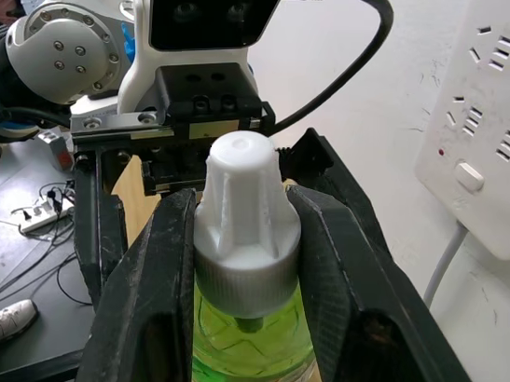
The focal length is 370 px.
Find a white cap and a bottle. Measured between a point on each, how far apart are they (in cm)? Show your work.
White cap: at (247, 223), depth ~ 7.8 cm
Bottle: at (252, 341), depth ~ 9.7 cm
Offset in the image plane ~ 3.5 cm
Depth offset = 9.7 - 7.8 = 1.9 cm
Straight-line distance = sqrt(offset in the image plane**2 + depth offset**2) = sqrt(3.5**2 + 1.9**2) = 4.0 cm
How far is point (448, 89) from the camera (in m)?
0.226
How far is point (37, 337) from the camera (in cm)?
100.3
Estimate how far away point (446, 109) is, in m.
0.231
